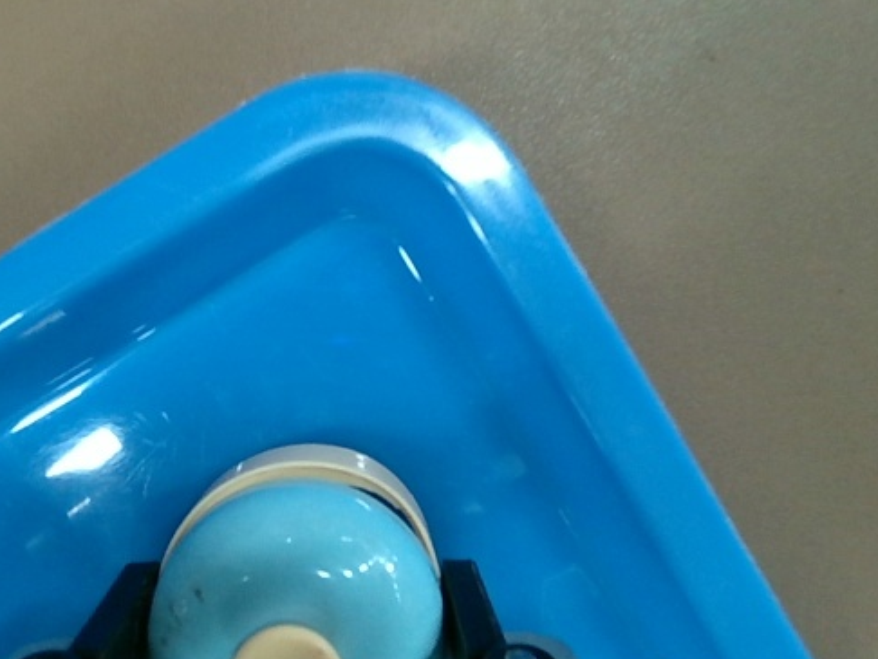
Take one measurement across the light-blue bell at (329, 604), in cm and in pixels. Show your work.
Actual size ≈ 5.4 cm
Opposite edges: (152, 604), (441, 604)
Apparent size = 441 - 152 = 289 px
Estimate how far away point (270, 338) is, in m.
0.163
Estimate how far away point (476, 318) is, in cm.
15.4
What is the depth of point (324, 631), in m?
0.117
